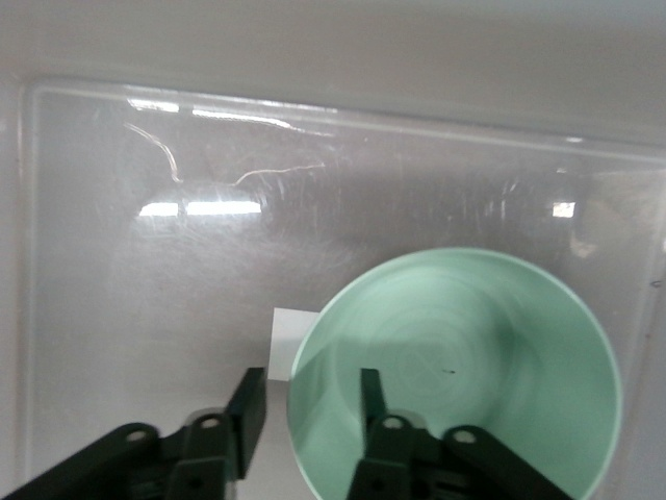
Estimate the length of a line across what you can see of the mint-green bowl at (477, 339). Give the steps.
Physical span ~ 12.0 cm
Edge pixels: (291, 374), (617, 373)
Span in pixels = sqrt((617 - 291)**2 + (374 - 373)**2) = 326 px
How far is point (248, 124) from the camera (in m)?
0.18
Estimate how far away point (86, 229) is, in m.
0.19
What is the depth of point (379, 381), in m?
0.15
